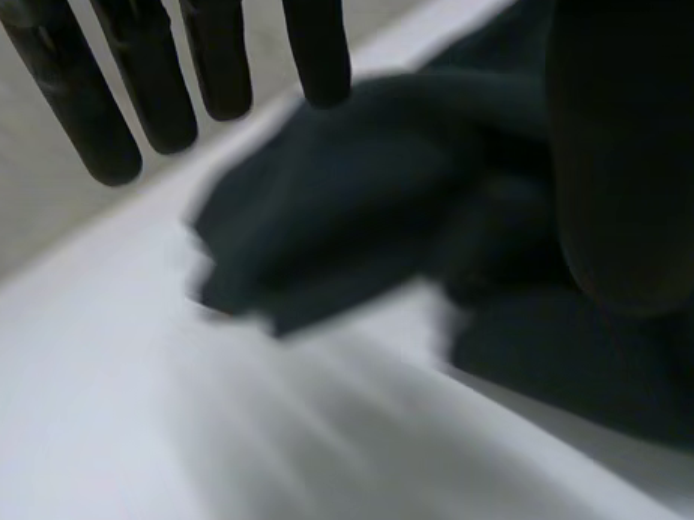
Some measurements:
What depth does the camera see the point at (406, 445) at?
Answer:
around 22.4cm
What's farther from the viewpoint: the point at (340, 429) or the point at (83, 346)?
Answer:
the point at (83, 346)
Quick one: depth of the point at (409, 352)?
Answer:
around 26.4cm
